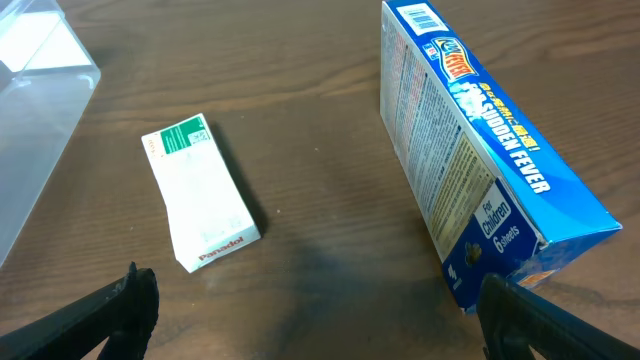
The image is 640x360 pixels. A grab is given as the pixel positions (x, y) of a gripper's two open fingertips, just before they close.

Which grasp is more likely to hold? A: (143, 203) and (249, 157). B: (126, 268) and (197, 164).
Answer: A

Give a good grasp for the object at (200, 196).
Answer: [[158, 210], [245, 170]]

